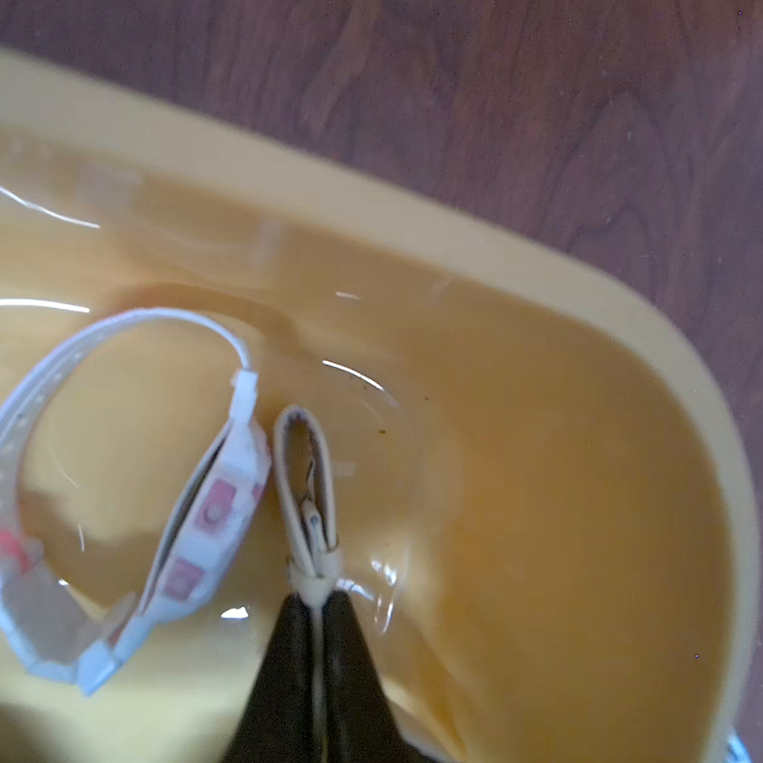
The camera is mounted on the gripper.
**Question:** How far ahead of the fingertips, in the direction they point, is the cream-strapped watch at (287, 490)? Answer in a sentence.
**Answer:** Along the gripper's pointing direction, the cream-strapped watch at (287, 490) lies ahead of the fingertips by 1.7 centimeters.

